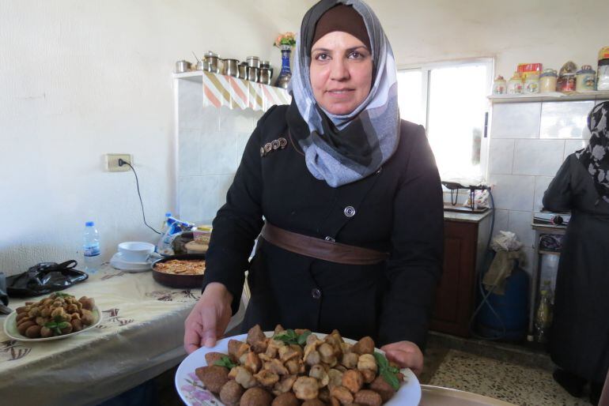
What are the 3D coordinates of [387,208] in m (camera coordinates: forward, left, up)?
(0.99, -0.19, -0.01)

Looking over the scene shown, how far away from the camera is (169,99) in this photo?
8.59ft

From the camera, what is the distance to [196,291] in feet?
6.08

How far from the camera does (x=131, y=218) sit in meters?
2.48

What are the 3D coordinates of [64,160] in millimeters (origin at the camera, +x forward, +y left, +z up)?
(2096, 1139, 201)

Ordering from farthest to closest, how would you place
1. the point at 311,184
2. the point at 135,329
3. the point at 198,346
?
the point at 135,329 > the point at 311,184 > the point at 198,346

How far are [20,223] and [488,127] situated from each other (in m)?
3.09

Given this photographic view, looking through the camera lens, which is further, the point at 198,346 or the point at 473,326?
the point at 473,326

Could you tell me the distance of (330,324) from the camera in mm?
1006

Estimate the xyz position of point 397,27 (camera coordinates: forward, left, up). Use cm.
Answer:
(364, -77, 145)

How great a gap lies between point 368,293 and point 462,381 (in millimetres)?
2024

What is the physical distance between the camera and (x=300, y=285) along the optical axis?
39.6 inches

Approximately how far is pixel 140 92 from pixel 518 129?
262 cm

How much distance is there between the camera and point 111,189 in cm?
234

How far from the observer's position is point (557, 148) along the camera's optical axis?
3150 millimetres

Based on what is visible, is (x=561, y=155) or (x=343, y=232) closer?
(x=343, y=232)

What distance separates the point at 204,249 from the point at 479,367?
1.92 m

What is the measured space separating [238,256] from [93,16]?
1770 mm

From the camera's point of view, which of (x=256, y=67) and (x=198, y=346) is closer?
(x=198, y=346)

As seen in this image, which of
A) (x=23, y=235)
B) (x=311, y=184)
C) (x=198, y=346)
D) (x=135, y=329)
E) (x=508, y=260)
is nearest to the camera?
(x=198, y=346)

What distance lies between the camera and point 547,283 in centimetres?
300

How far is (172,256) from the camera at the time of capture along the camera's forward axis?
6.80ft

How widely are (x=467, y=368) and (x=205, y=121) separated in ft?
7.60
